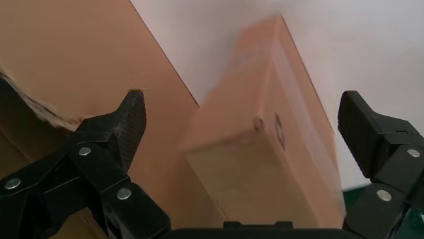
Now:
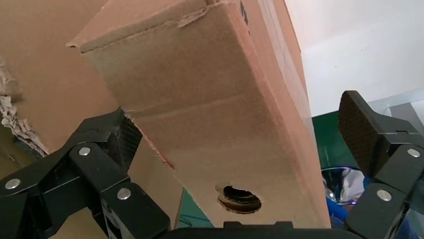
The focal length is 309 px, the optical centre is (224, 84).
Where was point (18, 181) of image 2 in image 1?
on the gripper
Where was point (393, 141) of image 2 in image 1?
on the gripper
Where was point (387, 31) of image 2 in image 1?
[407, 108]
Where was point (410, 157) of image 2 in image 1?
on the gripper
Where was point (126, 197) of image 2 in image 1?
on the gripper
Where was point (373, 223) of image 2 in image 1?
on the gripper
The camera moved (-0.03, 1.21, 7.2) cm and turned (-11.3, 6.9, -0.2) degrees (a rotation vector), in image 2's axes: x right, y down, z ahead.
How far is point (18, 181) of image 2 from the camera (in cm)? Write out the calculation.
In image 1: it moves with the camera, so can't triangulate
Depth ~ 9.4 cm
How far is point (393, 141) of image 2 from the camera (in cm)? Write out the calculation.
In image 1: it moves with the camera, so can't triangulate
Depth ~ 11.4 cm
